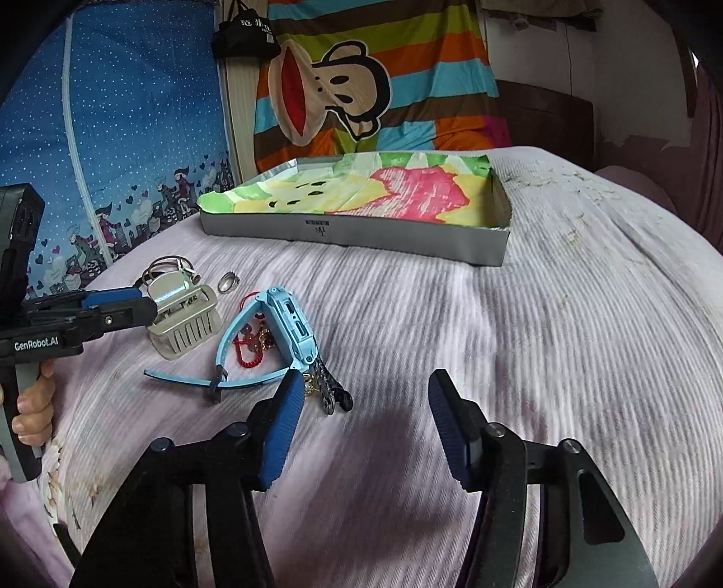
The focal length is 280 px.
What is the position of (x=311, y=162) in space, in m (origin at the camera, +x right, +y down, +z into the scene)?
(-0.094, -0.260, 0.454)

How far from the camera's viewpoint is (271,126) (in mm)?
1187

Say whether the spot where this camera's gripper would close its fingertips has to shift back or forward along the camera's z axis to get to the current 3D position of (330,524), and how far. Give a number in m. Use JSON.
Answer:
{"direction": "back", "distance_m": 0.039}

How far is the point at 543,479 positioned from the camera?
2.26 inches

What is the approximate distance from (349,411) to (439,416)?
0.175 feet

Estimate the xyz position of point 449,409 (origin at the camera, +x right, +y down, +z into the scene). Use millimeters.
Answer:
(30, 36, 88)

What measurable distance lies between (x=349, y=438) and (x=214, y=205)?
32.8 cm

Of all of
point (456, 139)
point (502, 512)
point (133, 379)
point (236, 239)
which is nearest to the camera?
point (502, 512)

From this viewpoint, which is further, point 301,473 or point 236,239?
point 236,239

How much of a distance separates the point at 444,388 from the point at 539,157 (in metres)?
0.490

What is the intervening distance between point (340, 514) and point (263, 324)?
0.446ft

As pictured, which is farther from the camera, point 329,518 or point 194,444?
point 329,518

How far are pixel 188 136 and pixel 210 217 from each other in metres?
0.912

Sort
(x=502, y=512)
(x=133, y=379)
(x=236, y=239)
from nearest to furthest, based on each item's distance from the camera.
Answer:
(x=502, y=512), (x=133, y=379), (x=236, y=239)

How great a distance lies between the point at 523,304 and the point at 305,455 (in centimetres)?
15.3

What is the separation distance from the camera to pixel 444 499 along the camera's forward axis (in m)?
0.090

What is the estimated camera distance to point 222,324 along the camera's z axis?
19.0 centimetres

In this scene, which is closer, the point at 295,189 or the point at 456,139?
the point at 295,189

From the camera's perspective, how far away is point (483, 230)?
19.1 cm

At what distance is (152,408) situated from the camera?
125mm

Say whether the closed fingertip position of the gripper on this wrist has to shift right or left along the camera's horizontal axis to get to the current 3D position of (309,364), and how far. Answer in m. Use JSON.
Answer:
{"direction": "left", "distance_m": 0.033}

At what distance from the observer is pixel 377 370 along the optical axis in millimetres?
150

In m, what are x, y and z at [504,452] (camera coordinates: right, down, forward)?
(0.040, 0.042, 0.063)

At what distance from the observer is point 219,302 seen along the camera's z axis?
207 mm

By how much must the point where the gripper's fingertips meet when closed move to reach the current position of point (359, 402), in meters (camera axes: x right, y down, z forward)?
(-0.003, 0.014, 0.009)

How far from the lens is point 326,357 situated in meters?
0.165

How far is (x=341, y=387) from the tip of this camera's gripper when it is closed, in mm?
23
